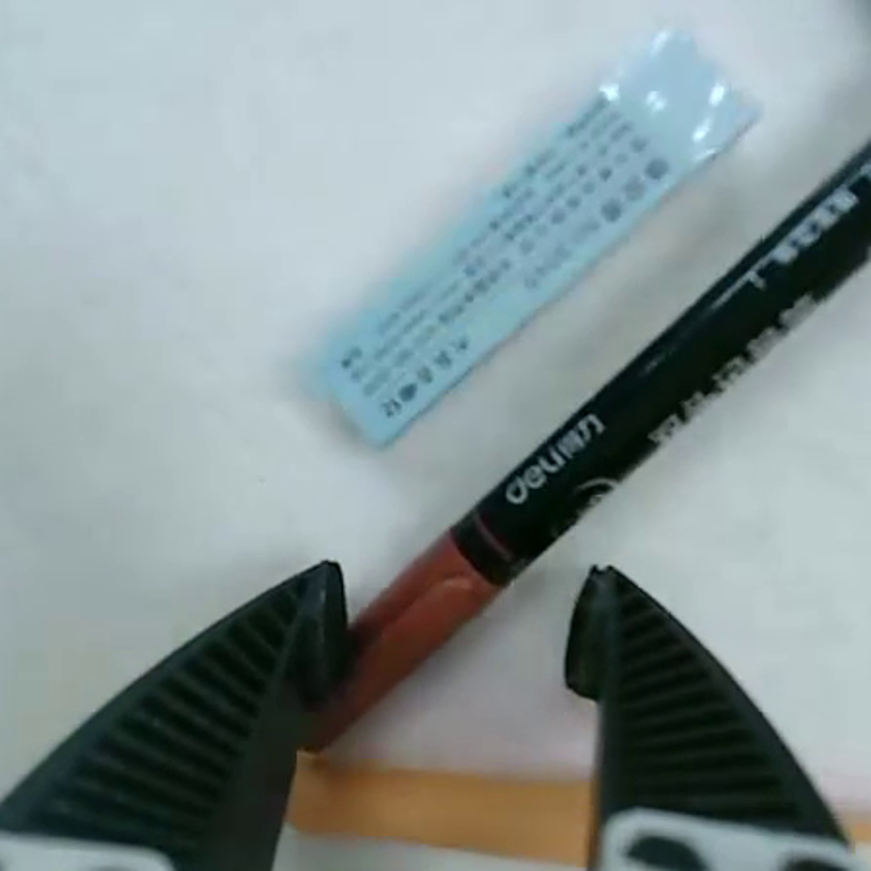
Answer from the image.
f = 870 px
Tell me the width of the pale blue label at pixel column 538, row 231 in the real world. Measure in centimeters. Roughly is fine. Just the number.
2
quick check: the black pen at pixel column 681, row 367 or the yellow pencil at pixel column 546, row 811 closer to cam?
black pen
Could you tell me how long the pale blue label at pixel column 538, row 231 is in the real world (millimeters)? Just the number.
70
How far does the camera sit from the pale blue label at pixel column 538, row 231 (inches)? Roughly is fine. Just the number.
5
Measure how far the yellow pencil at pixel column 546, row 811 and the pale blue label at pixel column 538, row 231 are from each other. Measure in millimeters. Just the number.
89
